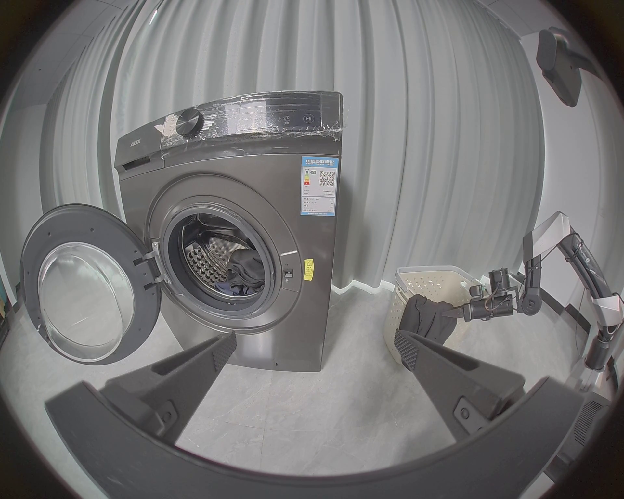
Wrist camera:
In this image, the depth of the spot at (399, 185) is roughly 81.3 centimeters.
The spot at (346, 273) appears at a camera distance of 103.1 centimeters.
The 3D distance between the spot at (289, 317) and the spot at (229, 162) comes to 39.3 centimeters.
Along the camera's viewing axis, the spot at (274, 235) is 35.1 centimeters out.
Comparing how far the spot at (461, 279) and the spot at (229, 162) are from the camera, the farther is the spot at (461, 279).
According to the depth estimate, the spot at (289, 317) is 43.3 centimeters from the camera.
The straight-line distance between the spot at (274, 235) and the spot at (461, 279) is 83.7 centimeters.
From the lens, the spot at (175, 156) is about 26.9 centimeters away.
